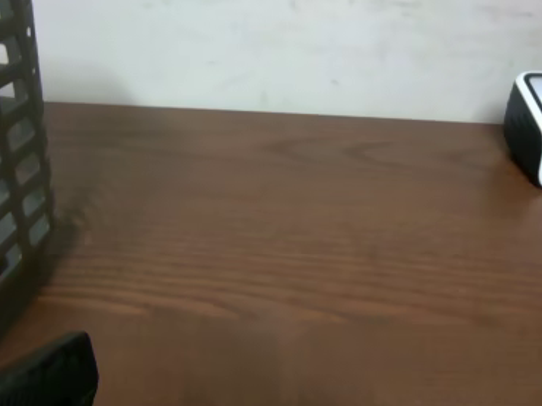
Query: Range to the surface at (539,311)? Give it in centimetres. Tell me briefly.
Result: 32.2 centimeters or so.
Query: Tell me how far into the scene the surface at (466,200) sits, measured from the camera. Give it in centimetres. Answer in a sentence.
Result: It's 43.8 centimeters away.
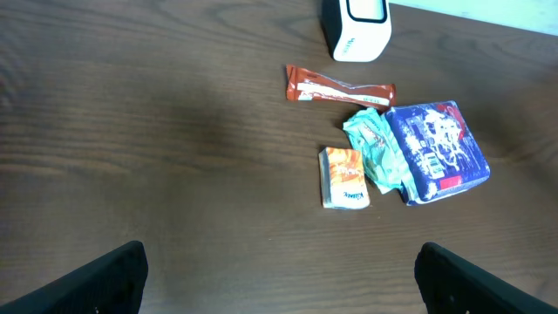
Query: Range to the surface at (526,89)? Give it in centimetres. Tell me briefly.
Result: 57.9 centimeters or so.
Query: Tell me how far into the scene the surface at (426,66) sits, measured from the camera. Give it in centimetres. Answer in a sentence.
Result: It's 51.3 centimeters away.
